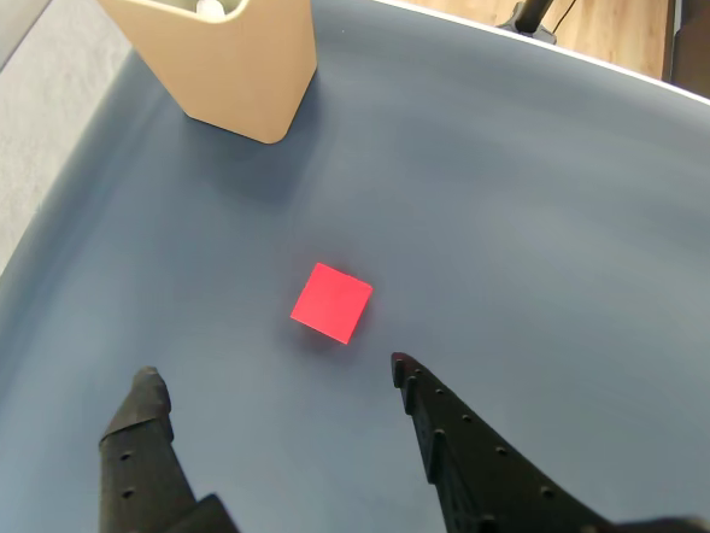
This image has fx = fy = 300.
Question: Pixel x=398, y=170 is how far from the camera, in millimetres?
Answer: 236 mm

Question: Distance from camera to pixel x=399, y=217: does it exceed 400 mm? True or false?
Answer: False

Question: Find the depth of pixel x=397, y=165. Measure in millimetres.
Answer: 236 mm

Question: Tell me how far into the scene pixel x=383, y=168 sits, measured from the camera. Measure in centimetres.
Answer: 23.6 cm

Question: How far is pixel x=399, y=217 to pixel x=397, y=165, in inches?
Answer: 1.7 in

